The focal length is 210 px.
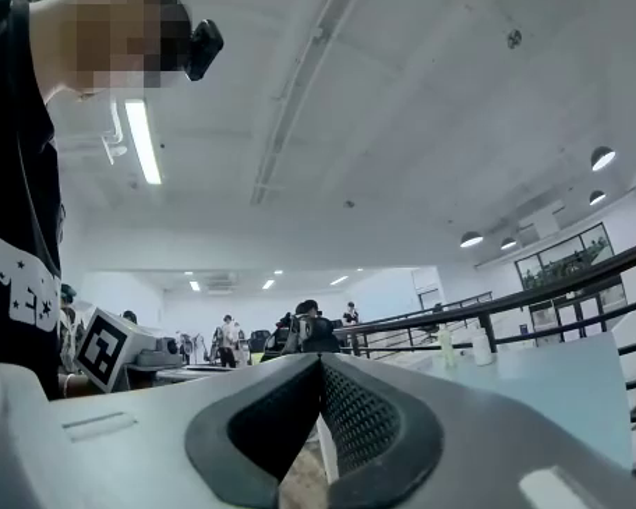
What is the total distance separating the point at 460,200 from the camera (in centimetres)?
460.3

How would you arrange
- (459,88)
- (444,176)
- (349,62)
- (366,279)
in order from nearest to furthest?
(349,62), (459,88), (444,176), (366,279)

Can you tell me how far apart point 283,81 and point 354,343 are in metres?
2.868

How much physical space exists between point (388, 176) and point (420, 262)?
2.418 metres

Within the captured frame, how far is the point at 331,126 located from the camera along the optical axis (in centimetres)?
264.2

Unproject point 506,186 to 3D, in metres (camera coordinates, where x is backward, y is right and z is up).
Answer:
(-4.039, 4.688, 1.667)

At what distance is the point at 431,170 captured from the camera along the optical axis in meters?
3.697

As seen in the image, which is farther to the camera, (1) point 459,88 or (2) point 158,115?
(1) point 459,88

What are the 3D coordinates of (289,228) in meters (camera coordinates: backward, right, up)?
(-3.922, -0.539, 0.496)

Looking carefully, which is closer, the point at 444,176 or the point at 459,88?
the point at 459,88

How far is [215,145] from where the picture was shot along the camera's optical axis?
8.078 ft

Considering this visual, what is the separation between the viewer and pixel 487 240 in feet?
18.838

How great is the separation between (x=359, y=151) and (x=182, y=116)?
2.534 metres

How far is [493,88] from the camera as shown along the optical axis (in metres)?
1.987

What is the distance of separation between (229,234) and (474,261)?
6691 mm

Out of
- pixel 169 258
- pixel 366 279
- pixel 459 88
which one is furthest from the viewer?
pixel 366 279

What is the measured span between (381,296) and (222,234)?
397.5 cm

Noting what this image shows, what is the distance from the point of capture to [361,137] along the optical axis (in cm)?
287.0

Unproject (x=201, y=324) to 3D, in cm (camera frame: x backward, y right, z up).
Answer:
(-500.6, -303.3, -183.1)

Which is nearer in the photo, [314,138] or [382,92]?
[382,92]

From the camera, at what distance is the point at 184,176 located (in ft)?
9.285

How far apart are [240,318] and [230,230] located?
2828mm

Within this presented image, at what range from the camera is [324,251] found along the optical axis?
4111mm
